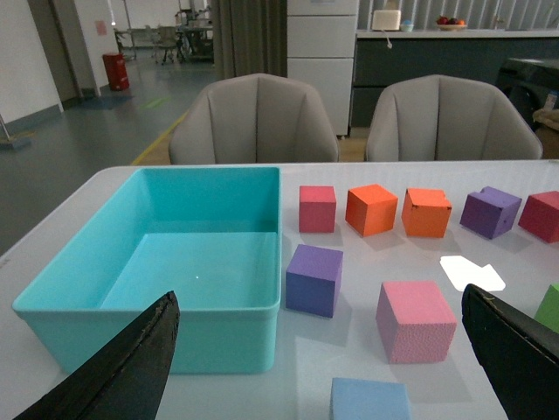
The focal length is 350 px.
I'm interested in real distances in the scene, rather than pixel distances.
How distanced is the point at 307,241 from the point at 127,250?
10.79 inches

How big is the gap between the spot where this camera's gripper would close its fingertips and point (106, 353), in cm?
5.4

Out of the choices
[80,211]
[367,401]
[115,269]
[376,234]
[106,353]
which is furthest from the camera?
[80,211]

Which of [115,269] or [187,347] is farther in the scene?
[115,269]

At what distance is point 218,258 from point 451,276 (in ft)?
1.101

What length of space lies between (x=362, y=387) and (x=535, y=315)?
0.260 meters

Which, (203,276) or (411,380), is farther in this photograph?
(203,276)

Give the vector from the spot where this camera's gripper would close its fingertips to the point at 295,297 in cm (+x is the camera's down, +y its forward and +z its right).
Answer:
(7.6, 31.3, 1.1)

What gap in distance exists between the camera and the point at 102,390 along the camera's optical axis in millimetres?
65

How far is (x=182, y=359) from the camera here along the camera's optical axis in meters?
0.335

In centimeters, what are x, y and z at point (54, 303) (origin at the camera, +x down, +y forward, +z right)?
(9.0, 35.3, -22.9)

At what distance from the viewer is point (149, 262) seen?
20.38 inches

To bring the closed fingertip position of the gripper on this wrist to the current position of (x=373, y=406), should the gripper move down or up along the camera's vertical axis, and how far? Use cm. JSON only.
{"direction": "down", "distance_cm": 12.4}

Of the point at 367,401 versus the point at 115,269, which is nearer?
the point at 367,401

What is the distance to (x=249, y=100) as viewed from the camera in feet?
3.245

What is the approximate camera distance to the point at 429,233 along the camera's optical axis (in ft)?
1.835

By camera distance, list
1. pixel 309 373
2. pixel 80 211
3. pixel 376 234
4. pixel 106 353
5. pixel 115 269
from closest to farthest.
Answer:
pixel 106 353, pixel 309 373, pixel 115 269, pixel 376 234, pixel 80 211

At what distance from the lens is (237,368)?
1.133 ft

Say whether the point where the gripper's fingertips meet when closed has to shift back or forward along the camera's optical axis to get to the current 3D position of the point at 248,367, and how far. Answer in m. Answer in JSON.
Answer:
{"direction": "forward", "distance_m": 0.243}

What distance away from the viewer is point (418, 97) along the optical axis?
0.952m

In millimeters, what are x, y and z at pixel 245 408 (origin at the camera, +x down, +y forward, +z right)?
(182, 327, -31)

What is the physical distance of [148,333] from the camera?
0.265 feet

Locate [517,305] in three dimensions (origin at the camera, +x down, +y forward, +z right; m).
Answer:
(0.115, 0.437, 0.301)

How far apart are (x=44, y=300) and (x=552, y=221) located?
2.253 ft

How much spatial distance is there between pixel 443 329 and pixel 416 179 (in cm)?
49.7

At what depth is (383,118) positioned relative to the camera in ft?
3.041

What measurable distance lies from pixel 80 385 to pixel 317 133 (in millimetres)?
894
